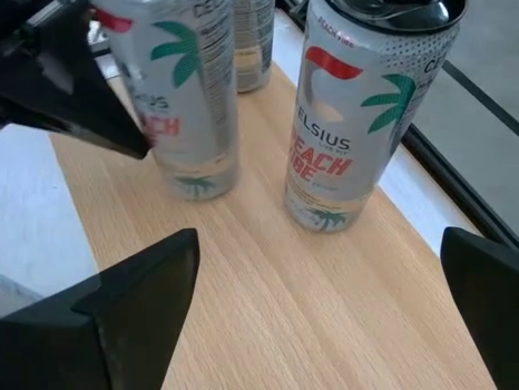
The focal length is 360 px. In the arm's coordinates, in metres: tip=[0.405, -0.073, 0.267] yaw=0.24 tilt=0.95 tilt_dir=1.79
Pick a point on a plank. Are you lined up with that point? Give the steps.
Plank: pixel (300, 312)
Going straight down, the gripper lands at: (298, 337)
Offset right in the picture ≈ 0.001 m
Offset up in the picture ≈ 0.014 m
Picture right, in the arm's axes = (cos(yaw), sin(yaw)) = (cos(0.24), sin(0.24)) = (0.971, 0.238)
Picture up, in the arm's axes = (-sin(yaw), cos(yaw)) = (-0.238, 0.971)
Move = offset right × picture right + offset up × picture up = 0.001 × (0.971, 0.238) + 0.014 × (-0.238, 0.971) = (-0.002, 0.014) m
New position = tip + move = (0.405, -0.073) + (-0.002, 0.014) = (0.403, -0.059) m
Length of the move = √((-0.002)² + 0.014²) = 0.014 m
Lined up (within 0.02 m)? 0.014 < 0.02, so yes
